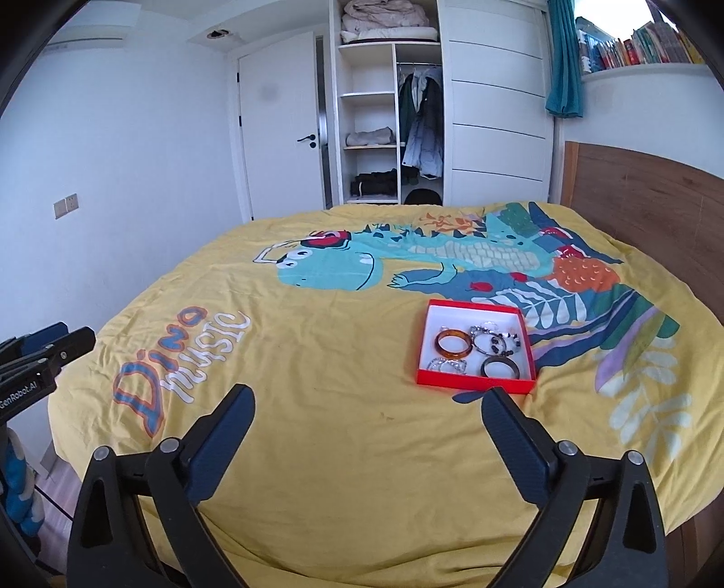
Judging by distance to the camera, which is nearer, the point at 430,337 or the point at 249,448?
the point at 249,448

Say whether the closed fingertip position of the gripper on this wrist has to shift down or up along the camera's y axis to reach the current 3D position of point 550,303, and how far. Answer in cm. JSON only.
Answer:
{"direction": "up", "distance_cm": 5.0}

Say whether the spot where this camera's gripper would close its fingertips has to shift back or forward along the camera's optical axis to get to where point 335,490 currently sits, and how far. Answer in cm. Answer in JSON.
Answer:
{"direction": "forward", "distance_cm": 16.5}

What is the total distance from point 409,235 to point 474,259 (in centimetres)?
29.0

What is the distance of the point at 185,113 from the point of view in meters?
1.406

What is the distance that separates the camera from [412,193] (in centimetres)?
205.6

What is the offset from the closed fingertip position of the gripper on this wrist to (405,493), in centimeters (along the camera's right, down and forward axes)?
(4.4, 19.0, 15.8)

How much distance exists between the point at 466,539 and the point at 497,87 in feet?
6.415

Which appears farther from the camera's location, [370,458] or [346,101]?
[346,101]

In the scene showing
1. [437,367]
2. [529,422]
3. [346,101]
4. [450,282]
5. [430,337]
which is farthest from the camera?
[346,101]

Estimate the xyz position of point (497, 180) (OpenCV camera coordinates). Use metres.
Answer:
(0.805, -0.803, 1.482)

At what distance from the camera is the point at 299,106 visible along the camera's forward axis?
67.78 inches

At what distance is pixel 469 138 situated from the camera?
1.374 m

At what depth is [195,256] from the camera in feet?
3.477

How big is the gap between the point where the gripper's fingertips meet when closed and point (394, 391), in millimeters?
322

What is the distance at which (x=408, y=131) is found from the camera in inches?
59.26

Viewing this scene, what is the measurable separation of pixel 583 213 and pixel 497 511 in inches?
58.03

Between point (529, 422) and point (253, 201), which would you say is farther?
point (253, 201)

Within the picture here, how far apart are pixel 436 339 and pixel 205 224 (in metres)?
2.178

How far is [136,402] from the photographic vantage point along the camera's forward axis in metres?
0.377

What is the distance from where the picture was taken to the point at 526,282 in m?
0.688

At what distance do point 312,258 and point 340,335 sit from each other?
1.324 ft

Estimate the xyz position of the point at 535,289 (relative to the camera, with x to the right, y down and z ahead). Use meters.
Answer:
(0.447, -0.052, 0.651)

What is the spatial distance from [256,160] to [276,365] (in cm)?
230.0

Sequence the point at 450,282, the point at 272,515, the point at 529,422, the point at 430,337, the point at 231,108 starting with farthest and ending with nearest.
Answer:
the point at 231,108, the point at 450,282, the point at 430,337, the point at 272,515, the point at 529,422

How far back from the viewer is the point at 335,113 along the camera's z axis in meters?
1.382

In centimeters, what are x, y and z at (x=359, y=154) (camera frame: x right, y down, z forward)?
(-7.3, -118.3, 191.9)
